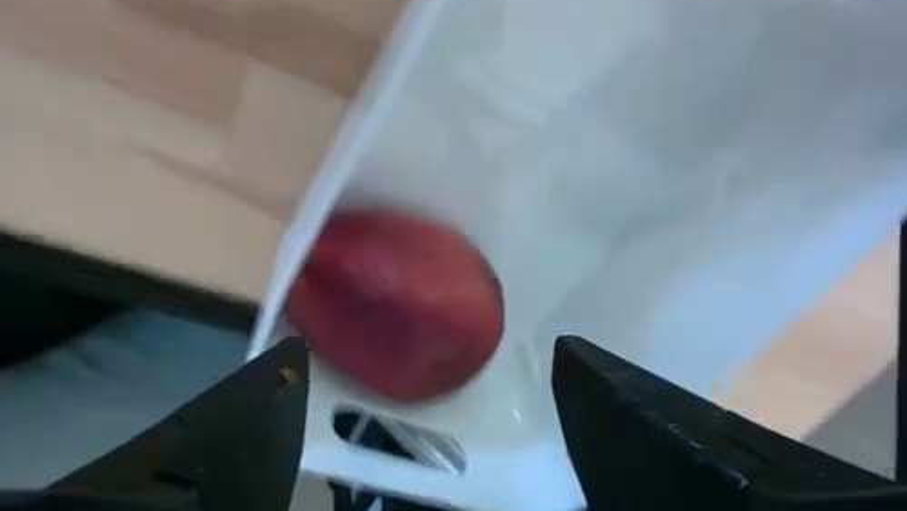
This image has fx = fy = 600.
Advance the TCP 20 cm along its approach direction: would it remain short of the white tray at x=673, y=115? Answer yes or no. no
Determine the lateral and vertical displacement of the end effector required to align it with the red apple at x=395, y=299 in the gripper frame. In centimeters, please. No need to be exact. 1 left, then 2 down
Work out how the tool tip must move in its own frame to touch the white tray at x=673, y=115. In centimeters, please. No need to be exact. 9 right, then 3 up, then 13 forward
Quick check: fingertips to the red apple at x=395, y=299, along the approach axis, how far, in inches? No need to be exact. 3
